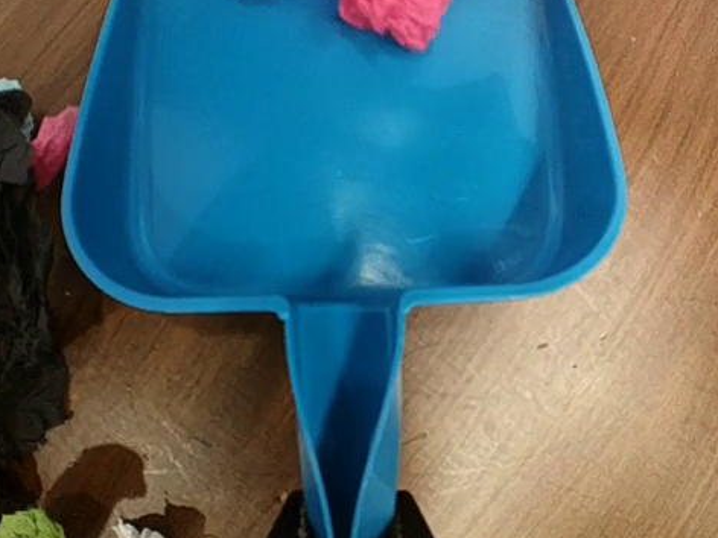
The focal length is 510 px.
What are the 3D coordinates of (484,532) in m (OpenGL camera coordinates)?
(0.035, -0.074, -0.128)

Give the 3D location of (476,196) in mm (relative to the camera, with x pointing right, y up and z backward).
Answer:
(28, 17, -119)

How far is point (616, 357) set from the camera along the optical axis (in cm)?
13.2

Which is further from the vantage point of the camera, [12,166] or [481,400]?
[481,400]

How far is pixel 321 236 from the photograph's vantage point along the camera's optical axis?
11.6 centimetres

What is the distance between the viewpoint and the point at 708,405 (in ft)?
0.44

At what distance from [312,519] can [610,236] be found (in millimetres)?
75

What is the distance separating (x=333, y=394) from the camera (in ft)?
0.30

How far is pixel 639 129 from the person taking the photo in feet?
0.44

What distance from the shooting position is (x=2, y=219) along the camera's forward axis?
0.09 metres

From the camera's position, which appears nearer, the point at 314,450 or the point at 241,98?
the point at 314,450

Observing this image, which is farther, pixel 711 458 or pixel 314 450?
pixel 711 458

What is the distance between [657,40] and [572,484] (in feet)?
0.46

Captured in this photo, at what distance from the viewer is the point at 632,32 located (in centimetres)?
13.7

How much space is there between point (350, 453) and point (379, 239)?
5.0 centimetres

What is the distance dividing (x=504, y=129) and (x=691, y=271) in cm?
7.6

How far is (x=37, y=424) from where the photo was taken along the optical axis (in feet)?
0.38

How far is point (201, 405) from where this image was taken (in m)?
0.12

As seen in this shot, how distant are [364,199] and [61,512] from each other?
124mm

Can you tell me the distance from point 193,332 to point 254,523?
0.05 metres

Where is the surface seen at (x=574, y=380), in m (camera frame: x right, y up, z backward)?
(0.060, -0.031, -0.131)
